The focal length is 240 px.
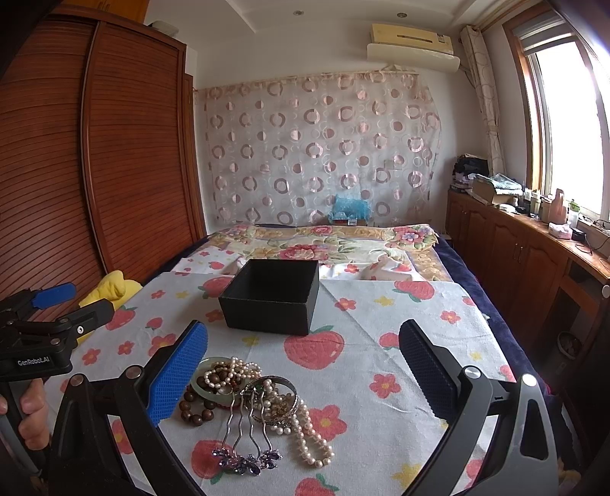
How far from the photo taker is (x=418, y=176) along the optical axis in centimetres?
189.4

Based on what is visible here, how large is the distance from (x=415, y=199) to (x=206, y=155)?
83.52 inches

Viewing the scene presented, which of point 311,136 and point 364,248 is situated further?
point 311,136

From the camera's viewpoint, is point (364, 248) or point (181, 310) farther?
point (364, 248)

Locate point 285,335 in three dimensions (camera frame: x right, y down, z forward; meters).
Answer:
(-0.026, 0.111, 0.320)

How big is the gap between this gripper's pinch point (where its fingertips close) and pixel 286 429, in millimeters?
144

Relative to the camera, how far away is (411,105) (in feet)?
5.386

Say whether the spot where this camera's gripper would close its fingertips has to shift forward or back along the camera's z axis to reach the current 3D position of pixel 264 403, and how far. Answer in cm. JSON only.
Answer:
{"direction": "forward", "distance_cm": 7.8}

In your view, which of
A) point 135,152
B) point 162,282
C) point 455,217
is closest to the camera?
point 162,282

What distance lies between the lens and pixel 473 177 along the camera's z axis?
1556mm

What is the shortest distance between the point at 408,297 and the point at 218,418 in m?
0.344

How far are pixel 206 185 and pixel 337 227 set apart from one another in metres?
1.536

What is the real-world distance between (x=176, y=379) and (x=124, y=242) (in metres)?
1.083

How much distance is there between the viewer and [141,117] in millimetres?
803

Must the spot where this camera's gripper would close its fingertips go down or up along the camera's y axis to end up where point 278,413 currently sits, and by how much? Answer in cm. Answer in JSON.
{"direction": "down", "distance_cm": 12.1}

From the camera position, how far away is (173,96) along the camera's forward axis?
3.258 feet

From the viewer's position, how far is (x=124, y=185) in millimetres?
805

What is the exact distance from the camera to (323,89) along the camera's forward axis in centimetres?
172.8

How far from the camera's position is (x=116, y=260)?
787mm

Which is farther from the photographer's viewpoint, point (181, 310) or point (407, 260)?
point (407, 260)

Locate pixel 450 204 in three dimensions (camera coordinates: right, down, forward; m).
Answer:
(1.402, -0.503, 1.903)

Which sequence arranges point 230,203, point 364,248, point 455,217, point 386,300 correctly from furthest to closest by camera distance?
point 230,203 > point 455,217 > point 364,248 > point 386,300

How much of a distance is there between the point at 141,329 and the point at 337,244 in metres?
1.133

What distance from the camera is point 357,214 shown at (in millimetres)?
2080

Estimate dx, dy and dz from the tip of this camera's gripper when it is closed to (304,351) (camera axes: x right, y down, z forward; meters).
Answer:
(0.000, 0.087, 0.160)

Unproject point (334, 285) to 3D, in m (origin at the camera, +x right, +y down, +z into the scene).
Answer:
(0.057, 0.053, 0.430)

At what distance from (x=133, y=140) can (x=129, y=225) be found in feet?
1.356
